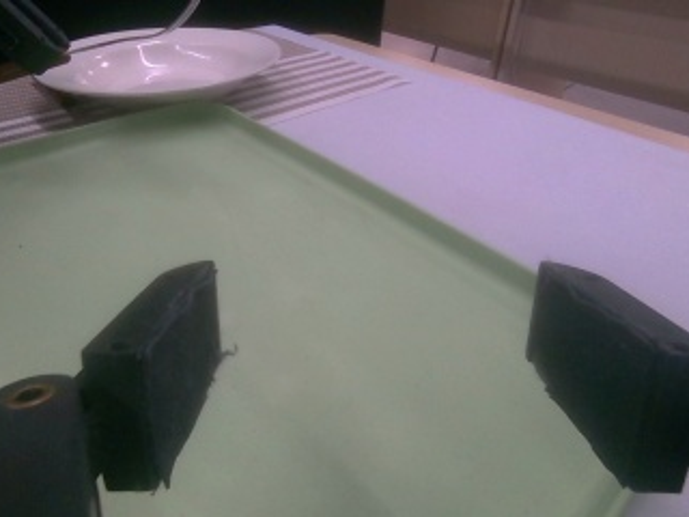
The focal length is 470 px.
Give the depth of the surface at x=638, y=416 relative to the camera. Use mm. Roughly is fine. 71
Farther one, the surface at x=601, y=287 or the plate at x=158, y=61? plate at x=158, y=61
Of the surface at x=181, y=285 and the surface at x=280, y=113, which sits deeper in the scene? surface at x=280, y=113
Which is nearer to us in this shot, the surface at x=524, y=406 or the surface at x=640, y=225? surface at x=524, y=406
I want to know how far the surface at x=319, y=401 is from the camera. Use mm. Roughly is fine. 180
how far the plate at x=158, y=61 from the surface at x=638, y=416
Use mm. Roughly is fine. 512
